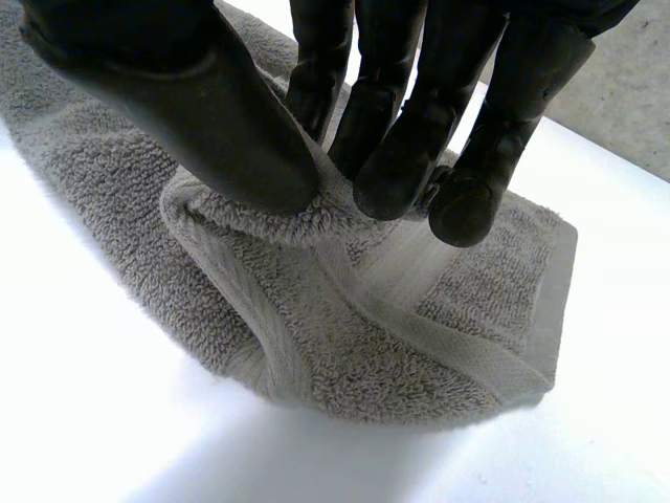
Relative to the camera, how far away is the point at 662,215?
1.510ft

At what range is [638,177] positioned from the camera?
0.542 meters

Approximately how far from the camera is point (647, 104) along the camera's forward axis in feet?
1.831

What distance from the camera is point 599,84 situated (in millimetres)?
590

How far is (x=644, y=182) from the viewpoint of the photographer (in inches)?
20.86

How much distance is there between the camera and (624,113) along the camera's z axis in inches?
22.76

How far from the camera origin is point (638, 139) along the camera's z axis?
0.574 metres

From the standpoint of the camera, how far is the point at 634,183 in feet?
1.709

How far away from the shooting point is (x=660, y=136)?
557mm
